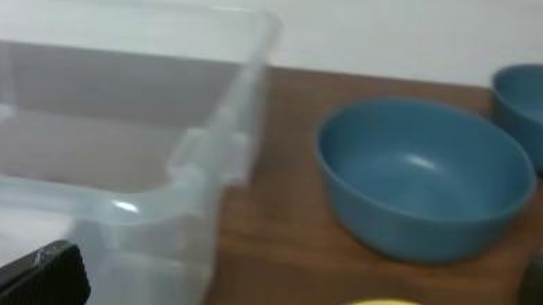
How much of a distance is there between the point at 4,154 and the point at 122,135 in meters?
0.107

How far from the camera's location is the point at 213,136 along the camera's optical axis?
0.235 metres

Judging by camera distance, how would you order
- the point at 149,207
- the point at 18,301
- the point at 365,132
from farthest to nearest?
the point at 365,132, the point at 149,207, the point at 18,301

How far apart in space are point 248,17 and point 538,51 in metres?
0.376

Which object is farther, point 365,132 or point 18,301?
point 365,132

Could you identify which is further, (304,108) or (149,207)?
(304,108)

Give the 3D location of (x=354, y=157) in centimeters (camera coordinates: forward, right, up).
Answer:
(41.6, 7.7, -0.4)

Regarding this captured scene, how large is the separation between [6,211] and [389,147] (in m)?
0.314

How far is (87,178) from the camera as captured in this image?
414 mm

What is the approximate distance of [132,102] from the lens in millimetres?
481

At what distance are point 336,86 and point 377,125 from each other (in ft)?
0.566

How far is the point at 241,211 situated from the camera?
38.5 cm

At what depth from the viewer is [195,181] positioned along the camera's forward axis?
0.209 meters

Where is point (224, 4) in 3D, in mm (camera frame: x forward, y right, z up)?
(587, -61, 194)

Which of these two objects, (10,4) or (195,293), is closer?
(195,293)

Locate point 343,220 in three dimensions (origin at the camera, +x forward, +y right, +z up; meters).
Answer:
(0.341, 0.054, -0.050)

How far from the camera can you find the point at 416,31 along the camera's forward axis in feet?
1.826

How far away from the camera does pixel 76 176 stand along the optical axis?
41.6 cm

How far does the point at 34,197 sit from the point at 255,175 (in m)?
0.246

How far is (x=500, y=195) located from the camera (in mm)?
362

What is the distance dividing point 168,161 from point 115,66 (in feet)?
0.385

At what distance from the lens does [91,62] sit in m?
0.467

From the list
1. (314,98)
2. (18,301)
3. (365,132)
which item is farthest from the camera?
(314,98)
